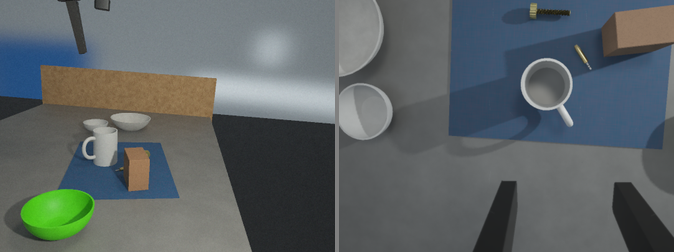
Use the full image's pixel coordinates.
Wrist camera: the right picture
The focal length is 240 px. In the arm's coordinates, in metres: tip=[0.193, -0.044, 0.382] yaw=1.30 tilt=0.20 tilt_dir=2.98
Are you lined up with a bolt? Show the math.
Bolt: at (545, 11)
Going straight down, the gripper lands at: (551, 118)
Offset right in the image ~ -0.010 m
Offset up in the image ~ 0.172 m
Image right, in the arm's axes = (cos(yaw), sin(yaw)) = (cos(1.30), sin(1.30)) = (0.267, 0.964)
Image up, in the arm's axes = (-sin(yaw), cos(yaw)) = (-0.964, 0.267)
Move = offset right * image right + offset up * image up = -0.010 * (0.267, 0.964) + 0.172 * (-0.964, 0.267) = (-0.168, 0.036) m
New position = tip + move = (0.193, -0.044) + (-0.168, 0.036) = (0.025, -0.008) m
Length of the move = sqrt((-0.168)**2 + 0.036**2) = 0.172 m
Lined up (within 0.02 m)? 0.172 >= 0.02, so no
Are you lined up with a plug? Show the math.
Plug: at (581, 55)
Going straight down, the gripper lands at: (551, 118)
Offset right in the image ~ 0.048 m
Offset up in the image ~ 0.103 m
Image right, in the arm's axes = (cos(yaw), sin(yaw)) = (cos(1.30), sin(1.30)) = (0.267, 0.964)
Image up, in the arm's axes = (-sin(yaw), cos(yaw)) = (-0.964, 0.267)
Move = offset right * image right + offset up * image up = 0.048 * (0.267, 0.964) + 0.103 * (-0.964, 0.267) = (-0.086, 0.074) m
New position = tip + move = (0.193, -0.044) + (-0.086, 0.074) = (0.107, 0.030) m
Length of the move = sqrt((-0.086)**2 + 0.074**2) = 0.113 m
Lined up (within 0.02 m)? 0.113 >= 0.02, so no
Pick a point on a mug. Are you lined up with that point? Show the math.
Mug: at (548, 86)
Going straight down, the gripper lands at: (551, 118)
Offset right in the image ~ -0.007 m
Offset up in the image ~ 0.054 m
Image right, in the arm's axes = (cos(yaw), sin(yaw)) = (cos(1.30), sin(1.30)) = (0.267, 0.964)
Image up, in the arm's axes = (-sin(yaw), cos(yaw)) = (-0.964, 0.267)
Move = offset right * image right + offset up * image up = -0.007 * (0.267, 0.964) + 0.054 * (-0.964, 0.267) = (-0.054, 0.008) m
New position = tip + move = (0.193, -0.044) + (-0.054, 0.008) = (0.139, -0.036) m
Length of the move = sqrt((-0.054)**2 + 0.008**2) = 0.055 m
Lined up (within 0.02 m)? 0.055 >= 0.02, so no
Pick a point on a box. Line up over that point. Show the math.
Box: at (640, 31)
Going straight down, the gripper lands at: (551, 118)
Offset right in the image ~ 0.113 m
Offset up in the image ~ 0.124 m
Image right, in the arm's axes = (cos(yaw), sin(yaw)) = (cos(1.30), sin(1.30)) = (0.267, 0.964)
Image up, in the arm's axes = (-sin(yaw), cos(yaw)) = (-0.964, 0.267)
Move = offset right * image right + offset up * image up = 0.113 * (0.267, 0.964) + 0.124 * (-0.964, 0.267) = (-0.089, 0.142) m
New position = tip + move = (0.193, -0.044) + (-0.089, 0.142) = (0.104, 0.098) m
Length of the move = sqrt((-0.089)**2 + 0.142**2) = 0.168 m
Lined up before the move (within 0.02 m)? 0.168 >= 0.02, so no
